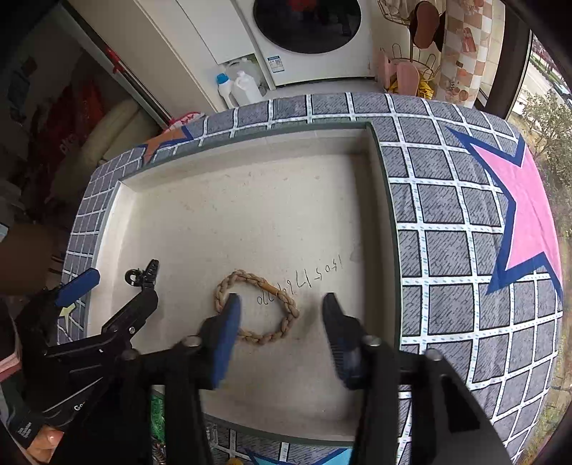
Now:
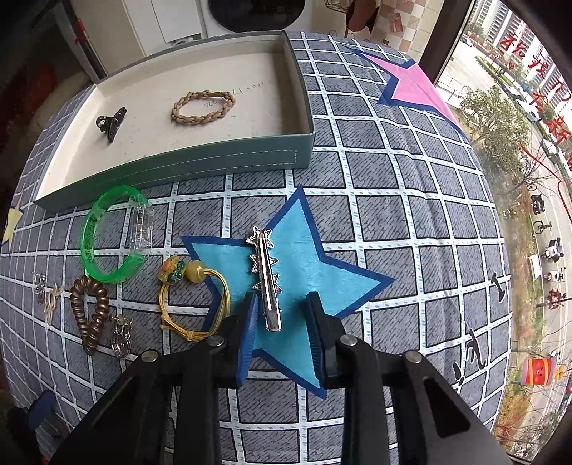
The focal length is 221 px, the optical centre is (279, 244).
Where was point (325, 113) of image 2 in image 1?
[419, 330]
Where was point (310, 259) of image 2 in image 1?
out of view
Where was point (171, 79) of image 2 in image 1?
[208, 202]
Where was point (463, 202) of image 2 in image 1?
[515, 408]
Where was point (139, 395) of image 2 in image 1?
on the gripper
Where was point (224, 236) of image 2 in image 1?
[283, 460]
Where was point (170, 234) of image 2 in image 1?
[236, 444]
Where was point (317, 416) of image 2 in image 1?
out of view
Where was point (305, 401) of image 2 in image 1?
out of view
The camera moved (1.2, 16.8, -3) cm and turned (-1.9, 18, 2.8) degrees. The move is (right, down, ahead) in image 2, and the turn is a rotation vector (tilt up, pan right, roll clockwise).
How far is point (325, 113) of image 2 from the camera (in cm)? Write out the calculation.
In image 1: (419, 330)
Lens distortion: too large to triangulate
Depth ≈ 17.1 cm
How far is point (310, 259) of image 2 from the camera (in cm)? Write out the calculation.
In image 1: out of view, so can't triangulate
Depth ≈ 13.6 cm
